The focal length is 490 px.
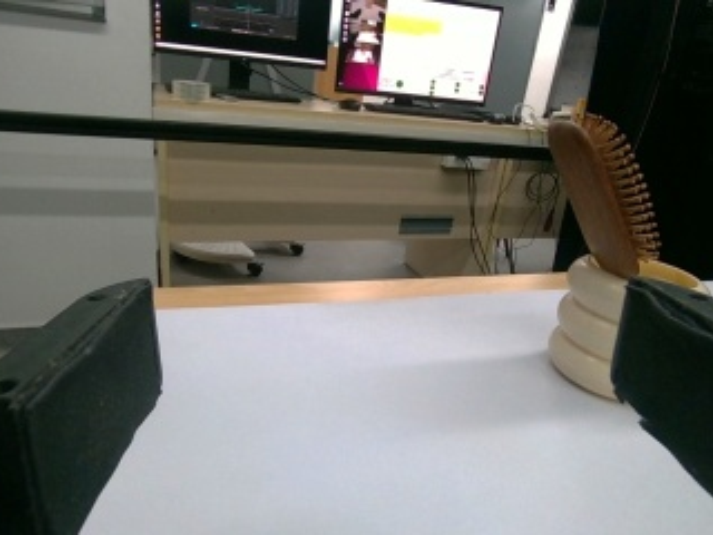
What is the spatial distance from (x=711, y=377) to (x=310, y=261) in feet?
7.274

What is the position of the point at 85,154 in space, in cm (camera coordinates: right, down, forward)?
(-73.1, -30.3, 126.3)

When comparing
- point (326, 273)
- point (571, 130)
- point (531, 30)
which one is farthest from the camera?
point (531, 30)

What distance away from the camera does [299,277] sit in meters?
2.088

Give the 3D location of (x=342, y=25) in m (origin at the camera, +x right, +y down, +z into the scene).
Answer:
(-0.055, -0.869, 1.734)

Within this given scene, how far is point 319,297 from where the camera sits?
0.553m

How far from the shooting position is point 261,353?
39.8 cm

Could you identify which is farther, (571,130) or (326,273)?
(326,273)

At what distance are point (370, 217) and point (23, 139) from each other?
103.8 cm

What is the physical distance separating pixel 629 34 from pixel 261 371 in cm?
151.3

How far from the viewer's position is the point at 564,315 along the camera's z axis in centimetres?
41.1

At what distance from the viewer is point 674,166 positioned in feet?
4.941

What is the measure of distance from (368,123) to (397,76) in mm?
461

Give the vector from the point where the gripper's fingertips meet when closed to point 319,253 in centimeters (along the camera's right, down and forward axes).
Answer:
(-19.0, -7.8, 228.2)

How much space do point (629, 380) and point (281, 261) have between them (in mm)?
2179

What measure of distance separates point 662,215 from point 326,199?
3.503 ft

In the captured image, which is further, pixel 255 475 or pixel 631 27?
pixel 631 27

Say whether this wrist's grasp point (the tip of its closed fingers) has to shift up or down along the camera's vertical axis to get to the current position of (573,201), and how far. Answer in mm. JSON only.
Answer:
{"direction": "up", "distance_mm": 58}

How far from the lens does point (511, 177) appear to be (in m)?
1.791

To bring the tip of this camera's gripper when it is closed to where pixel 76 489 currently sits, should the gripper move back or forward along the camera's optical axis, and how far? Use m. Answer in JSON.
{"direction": "back", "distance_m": 0.050}

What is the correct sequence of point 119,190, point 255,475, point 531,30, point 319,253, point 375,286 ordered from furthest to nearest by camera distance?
1. point 531,30
2. point 319,253
3. point 119,190
4. point 375,286
5. point 255,475

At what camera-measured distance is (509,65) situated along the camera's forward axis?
16.292 ft

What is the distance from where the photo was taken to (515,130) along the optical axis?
1713mm

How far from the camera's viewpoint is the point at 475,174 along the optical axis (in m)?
1.730

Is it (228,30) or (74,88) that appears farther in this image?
(228,30)

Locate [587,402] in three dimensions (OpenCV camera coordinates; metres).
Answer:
(0.183, 0.108, 0.392)

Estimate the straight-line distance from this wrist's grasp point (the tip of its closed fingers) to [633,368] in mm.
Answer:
53
